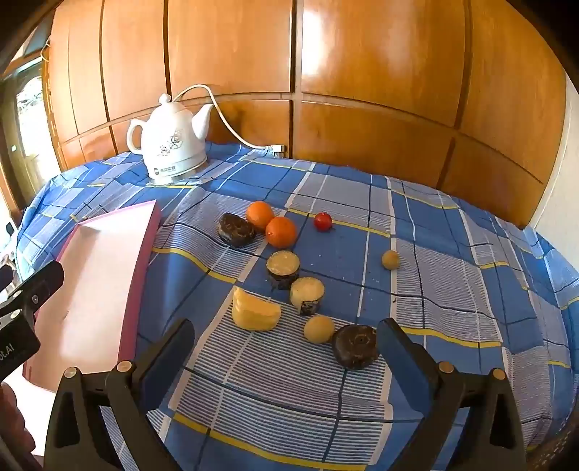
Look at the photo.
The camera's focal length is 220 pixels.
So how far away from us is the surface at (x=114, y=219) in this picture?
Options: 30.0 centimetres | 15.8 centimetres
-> 30.0 centimetres
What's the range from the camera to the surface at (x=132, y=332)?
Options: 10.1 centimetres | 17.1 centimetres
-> 17.1 centimetres
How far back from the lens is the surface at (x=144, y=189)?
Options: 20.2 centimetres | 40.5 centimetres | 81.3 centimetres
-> 40.5 centimetres
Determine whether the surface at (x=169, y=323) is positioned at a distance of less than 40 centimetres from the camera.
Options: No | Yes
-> Yes
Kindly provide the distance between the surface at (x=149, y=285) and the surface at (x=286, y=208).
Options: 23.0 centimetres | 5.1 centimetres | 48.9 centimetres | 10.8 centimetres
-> 23.0 centimetres
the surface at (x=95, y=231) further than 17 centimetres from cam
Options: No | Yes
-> Yes
